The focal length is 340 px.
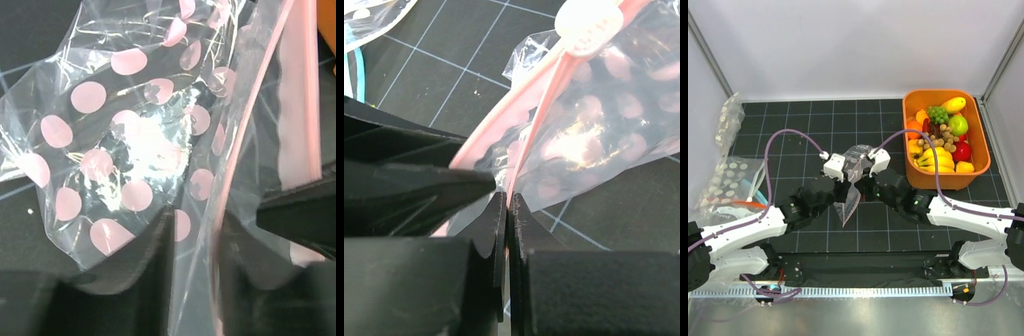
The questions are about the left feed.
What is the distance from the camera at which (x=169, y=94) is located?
0.32 m

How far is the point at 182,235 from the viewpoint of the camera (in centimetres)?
28.4

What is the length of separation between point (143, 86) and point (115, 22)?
2.92 inches

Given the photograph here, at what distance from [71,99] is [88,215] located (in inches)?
4.13

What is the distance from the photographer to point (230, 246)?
0.10m

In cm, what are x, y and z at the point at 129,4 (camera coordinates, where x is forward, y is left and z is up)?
(34.5, 3.7, 16.1)

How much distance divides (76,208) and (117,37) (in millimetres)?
165

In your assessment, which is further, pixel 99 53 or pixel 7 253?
pixel 99 53

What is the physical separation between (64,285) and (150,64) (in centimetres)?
30.5

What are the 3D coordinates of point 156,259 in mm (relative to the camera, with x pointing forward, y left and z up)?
(99, 3, -27)

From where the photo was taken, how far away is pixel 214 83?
1.064 feet

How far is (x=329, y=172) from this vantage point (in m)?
0.12

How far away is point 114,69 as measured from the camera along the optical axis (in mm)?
322

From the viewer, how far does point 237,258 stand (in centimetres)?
9.0

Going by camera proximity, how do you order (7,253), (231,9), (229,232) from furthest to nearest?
(231,9) → (7,253) → (229,232)

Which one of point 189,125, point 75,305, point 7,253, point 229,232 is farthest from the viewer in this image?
point 189,125

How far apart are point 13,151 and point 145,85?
0.13m

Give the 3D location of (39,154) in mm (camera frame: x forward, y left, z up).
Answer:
(298, 107, 11)

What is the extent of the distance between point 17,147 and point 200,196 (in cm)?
15.9

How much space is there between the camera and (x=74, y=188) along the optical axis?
29.2 cm

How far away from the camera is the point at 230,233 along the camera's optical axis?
11.3cm

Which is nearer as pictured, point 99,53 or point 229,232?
point 229,232

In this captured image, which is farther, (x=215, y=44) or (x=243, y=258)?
(x=215, y=44)
